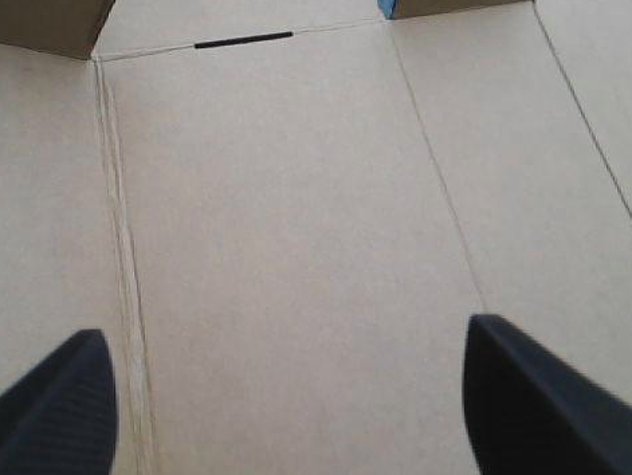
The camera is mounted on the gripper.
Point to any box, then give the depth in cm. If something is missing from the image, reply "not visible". <287, 244>, 35 cm
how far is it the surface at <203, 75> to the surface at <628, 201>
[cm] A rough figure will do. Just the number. 25
